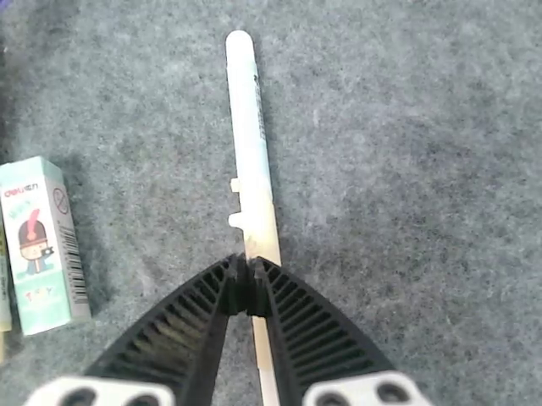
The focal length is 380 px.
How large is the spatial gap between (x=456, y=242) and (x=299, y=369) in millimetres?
97

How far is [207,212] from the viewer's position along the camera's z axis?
152 millimetres

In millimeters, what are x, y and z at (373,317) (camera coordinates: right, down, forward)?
(35, 43, 144)

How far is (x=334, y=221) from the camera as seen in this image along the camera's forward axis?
152 millimetres

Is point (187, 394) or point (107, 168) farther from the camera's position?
point (107, 168)

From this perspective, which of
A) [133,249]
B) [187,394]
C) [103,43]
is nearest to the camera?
[187,394]

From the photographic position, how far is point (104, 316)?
14.2 centimetres

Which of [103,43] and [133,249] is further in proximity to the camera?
[103,43]

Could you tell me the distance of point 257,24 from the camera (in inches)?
6.90

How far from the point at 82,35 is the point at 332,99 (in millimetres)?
115

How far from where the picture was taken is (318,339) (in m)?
0.091

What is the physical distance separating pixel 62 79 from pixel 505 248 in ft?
0.644

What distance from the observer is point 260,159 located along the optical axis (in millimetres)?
149

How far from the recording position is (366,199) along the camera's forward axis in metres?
0.154

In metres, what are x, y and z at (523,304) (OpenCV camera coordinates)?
(0.093, 0.039, 0.146)

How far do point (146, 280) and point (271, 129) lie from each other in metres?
0.078

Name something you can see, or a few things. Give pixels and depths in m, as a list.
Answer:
- white pen (247, 145): 0.150 m

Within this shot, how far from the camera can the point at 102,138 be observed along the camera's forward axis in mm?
158
